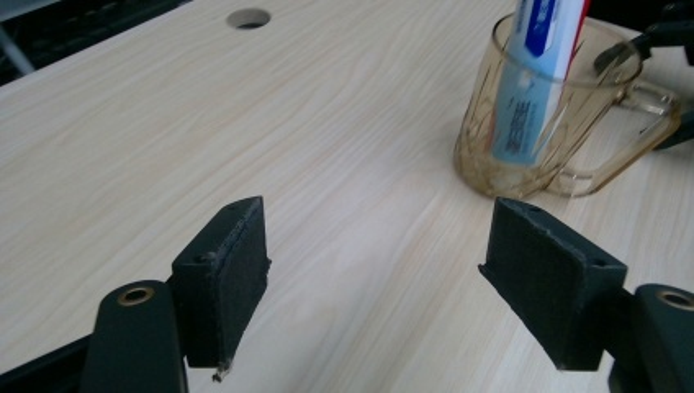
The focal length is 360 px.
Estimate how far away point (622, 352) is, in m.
0.067
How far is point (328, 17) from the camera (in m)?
0.400
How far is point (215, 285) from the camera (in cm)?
6.9
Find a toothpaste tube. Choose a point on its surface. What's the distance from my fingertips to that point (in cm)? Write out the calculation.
Where the fingertips would meet: at (377, 220), depth: about 11.4 cm
Toothpaste tube: at (547, 20), depth: about 19.0 cm
Forward = object depth - fingertip depth = 19.0 - 11.4 = 7.6 cm
Right of the fingertips: about 9.9 cm
Down from the fingertips: about -10.3 cm
Distance = sqrt(forward^2 + right^2 + down^2) = sqrt(7.6^2 + 9.9^2 + (-10.3)^2) = 16.2 cm
